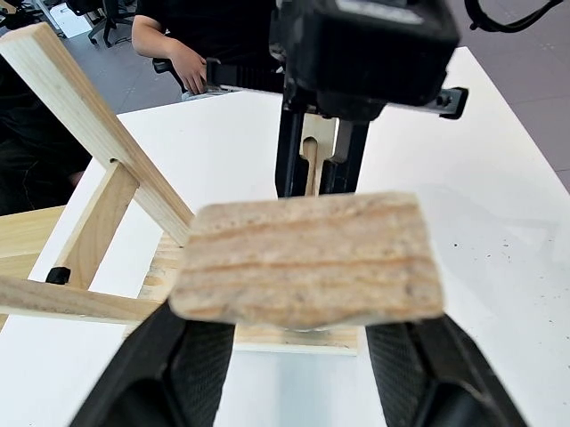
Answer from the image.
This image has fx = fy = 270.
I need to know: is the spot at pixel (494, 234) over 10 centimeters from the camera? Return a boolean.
True
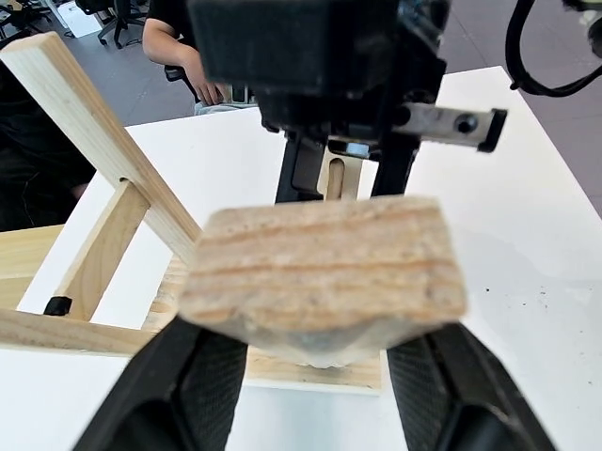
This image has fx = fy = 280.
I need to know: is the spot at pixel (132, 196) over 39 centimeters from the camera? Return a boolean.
False
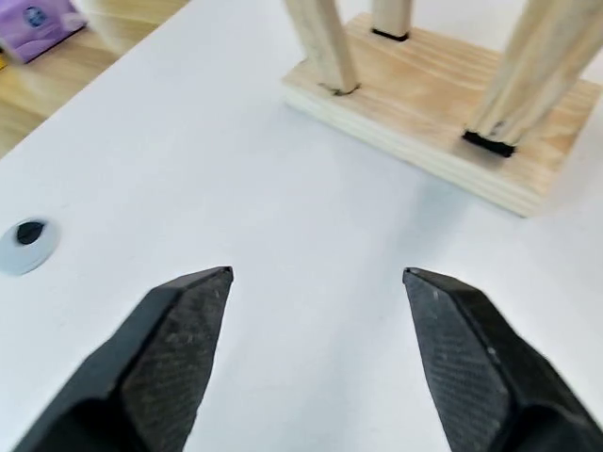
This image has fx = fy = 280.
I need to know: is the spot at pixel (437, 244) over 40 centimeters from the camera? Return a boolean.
False
